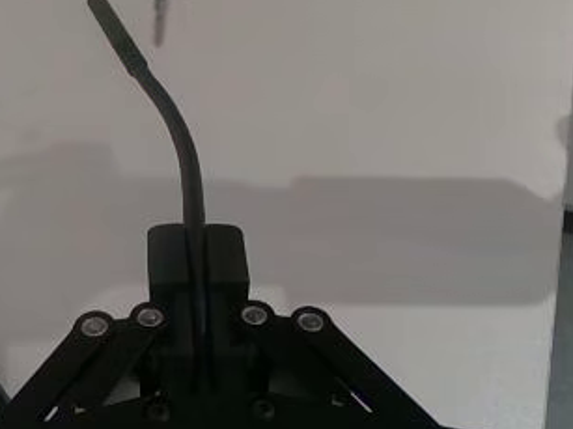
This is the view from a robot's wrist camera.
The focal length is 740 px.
Report the depth value at point (534, 179). Tell me briefly.
About 367 mm from the camera.
Could you estimate how far point (420, 366) is from the camera? Tell me briefly.
About 295 mm from the camera.
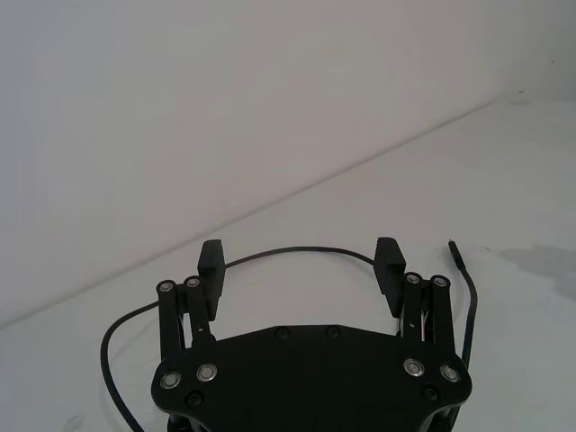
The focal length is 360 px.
Report the depth value at point (432, 393). Tell me briefly.
About 94 mm from the camera.
Could you estimate how far point (516, 41) is from the camera? Tell me briefly.
About 692 mm from the camera.
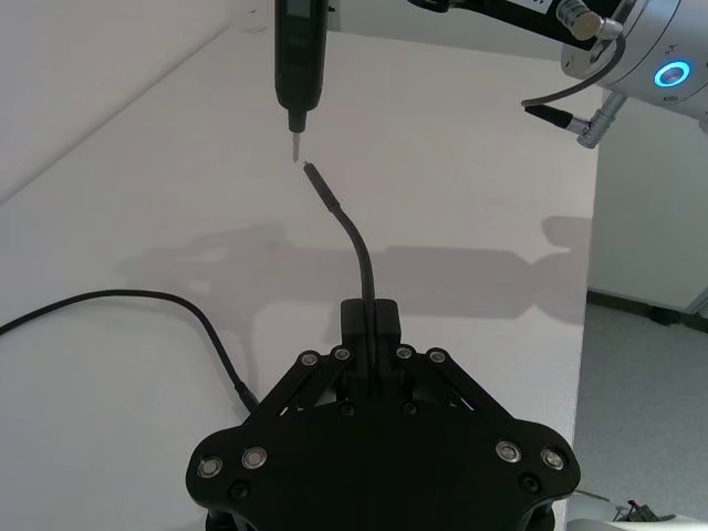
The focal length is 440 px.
Report the depth value at point (624, 353). Tell me briefly.
About 1086 mm from the camera.
Could you estimate how far point (647, 136) is from the camera? Tell me briefly.
About 862 mm from the camera.
